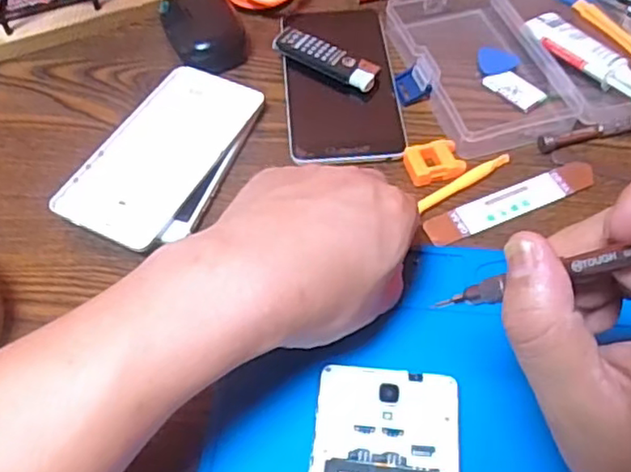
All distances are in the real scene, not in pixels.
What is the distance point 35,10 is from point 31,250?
0.209 m

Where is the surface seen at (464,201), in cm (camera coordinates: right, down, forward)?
(9.3, -2.1, 39.6)

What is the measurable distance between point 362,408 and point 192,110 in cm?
22.9

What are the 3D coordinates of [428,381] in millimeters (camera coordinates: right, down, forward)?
(57, 74, 321)

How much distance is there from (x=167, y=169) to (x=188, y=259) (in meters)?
0.171

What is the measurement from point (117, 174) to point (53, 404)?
0.215m

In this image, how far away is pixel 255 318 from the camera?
24.2cm

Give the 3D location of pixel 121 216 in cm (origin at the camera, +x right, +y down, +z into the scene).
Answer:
(-11.7, -1.2, 38.3)

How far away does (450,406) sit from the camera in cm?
31.5

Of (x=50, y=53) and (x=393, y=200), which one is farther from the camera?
(x=50, y=53)

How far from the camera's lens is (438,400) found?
31.6 centimetres

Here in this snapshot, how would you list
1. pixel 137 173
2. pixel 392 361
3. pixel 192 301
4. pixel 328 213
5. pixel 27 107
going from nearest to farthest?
pixel 192 301, pixel 328 213, pixel 392 361, pixel 137 173, pixel 27 107

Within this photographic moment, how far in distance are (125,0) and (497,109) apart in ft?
0.972

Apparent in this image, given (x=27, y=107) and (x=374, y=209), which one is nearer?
(x=374, y=209)

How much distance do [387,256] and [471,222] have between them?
12.1cm

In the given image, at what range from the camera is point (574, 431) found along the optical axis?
20.3cm

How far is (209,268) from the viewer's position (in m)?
0.242

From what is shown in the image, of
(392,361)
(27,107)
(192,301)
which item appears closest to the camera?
(192,301)

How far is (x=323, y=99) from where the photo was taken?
445mm

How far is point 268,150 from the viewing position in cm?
42.3

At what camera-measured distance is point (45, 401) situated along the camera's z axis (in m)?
0.210

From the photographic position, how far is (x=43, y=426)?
20.7cm

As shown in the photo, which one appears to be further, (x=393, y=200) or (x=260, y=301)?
(x=393, y=200)
